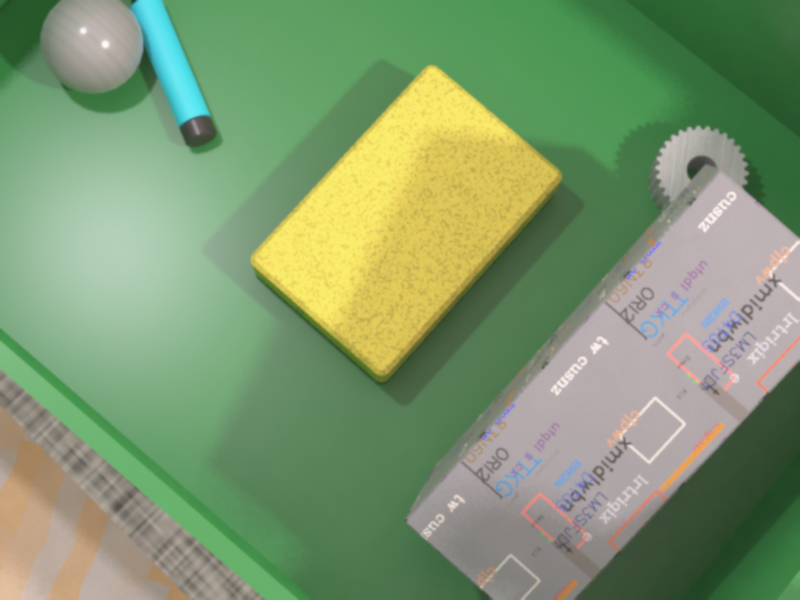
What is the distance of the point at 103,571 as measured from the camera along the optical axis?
2.176 feet

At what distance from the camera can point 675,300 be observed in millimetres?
549

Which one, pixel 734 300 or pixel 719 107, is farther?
pixel 719 107

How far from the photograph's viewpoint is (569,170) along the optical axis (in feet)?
2.283

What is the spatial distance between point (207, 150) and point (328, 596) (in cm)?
19.8

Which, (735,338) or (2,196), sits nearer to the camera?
(735,338)

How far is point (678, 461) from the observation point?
1.818ft

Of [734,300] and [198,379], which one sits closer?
[734,300]

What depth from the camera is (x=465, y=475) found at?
56.5 centimetres

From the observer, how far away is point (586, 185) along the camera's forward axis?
0.695 meters

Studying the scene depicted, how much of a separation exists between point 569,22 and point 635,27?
0.096 feet

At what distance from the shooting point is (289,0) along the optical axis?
709 mm

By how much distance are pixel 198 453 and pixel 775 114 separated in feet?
0.946

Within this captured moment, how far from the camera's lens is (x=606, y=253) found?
689 millimetres

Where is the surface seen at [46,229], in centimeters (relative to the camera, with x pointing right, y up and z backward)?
(-15.2, 3.0, -68.8)

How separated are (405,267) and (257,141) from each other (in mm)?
94

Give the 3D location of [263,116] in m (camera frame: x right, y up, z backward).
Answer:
(-0.059, 0.080, -0.699)
